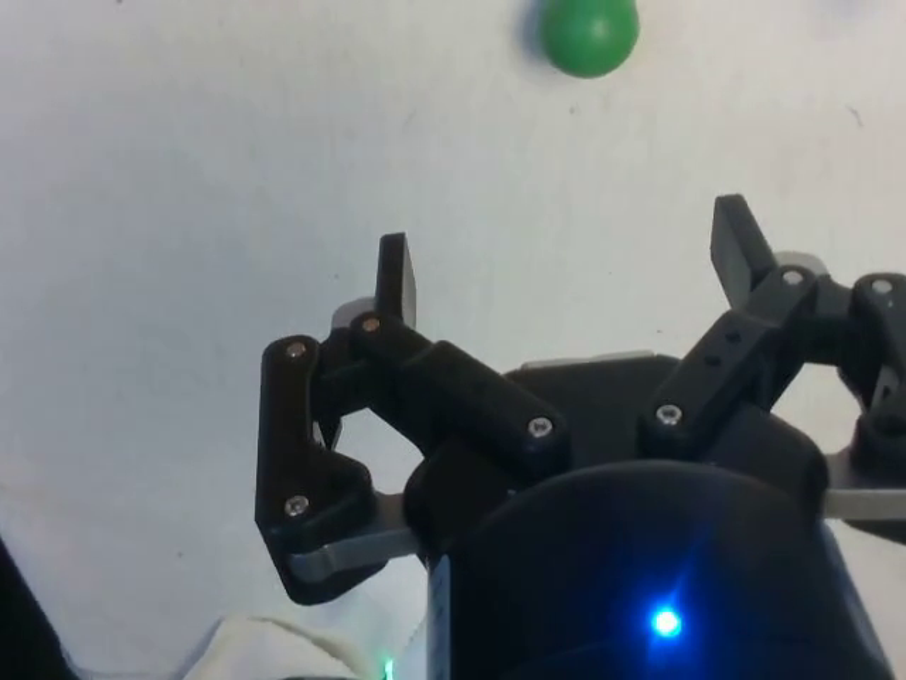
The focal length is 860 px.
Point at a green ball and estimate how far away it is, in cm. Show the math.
Location: (589, 36)
Endpoints: (541, 38), (636, 38)
Size in the image = 636 - 541 = 95 px
Actual size ≈ 4.1 cm
Depth = focal length * actual size / size in the image = 860 * 4.1 / 95 = 37.1 cm
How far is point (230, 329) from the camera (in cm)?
51.0
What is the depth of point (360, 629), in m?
0.75
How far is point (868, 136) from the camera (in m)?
0.45
